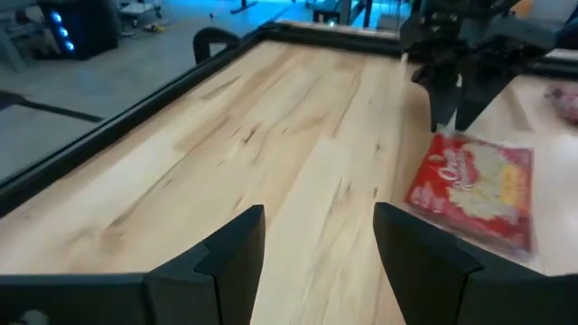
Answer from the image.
**Please find the distance between the popcorn bag at column 470, row 190 and the gripper's fingertips. [mm] No need to be exact.**
I estimate 245 millimetres.

